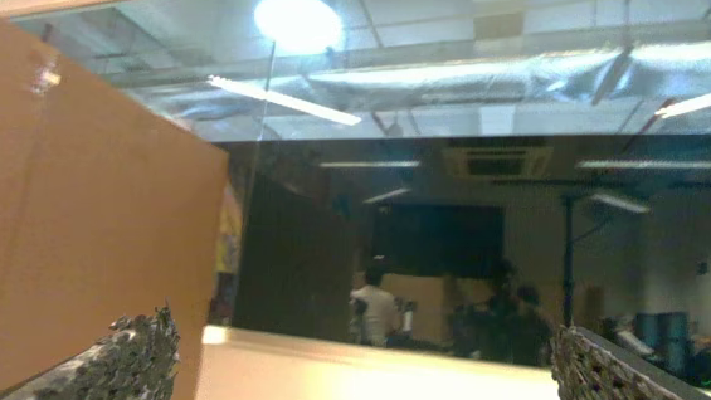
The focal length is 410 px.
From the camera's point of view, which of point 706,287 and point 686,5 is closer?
point 706,287

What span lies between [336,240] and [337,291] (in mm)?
107

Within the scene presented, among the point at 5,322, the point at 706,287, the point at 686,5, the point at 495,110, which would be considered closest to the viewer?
the point at 5,322

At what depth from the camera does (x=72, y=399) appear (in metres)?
0.07

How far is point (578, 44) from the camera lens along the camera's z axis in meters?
1.75

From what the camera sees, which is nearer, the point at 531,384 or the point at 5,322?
the point at 5,322

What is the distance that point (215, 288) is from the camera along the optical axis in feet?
2.89

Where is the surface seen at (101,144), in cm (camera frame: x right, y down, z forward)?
(-37.7, -8.3, 61.9)

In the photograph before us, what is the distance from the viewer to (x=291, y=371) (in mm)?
785

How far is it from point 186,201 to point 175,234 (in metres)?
0.07

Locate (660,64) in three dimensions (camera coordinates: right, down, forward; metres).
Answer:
(1.270, -0.565, 1.633)

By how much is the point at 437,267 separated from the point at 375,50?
1547 millimetres

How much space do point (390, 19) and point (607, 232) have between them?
1.55 meters

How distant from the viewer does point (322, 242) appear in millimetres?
895

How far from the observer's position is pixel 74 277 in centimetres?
57.6

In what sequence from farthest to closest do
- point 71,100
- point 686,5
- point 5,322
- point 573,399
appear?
point 686,5
point 71,100
point 5,322
point 573,399

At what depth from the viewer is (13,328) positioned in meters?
0.50

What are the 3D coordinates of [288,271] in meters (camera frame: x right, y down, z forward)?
(-0.145, 0.155, 0.900)

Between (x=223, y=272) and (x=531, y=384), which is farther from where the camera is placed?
(x=223, y=272)

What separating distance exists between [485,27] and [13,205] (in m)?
1.90

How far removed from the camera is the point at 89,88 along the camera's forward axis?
1.975ft

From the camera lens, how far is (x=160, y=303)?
728 millimetres

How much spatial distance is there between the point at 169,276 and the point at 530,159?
2.357ft
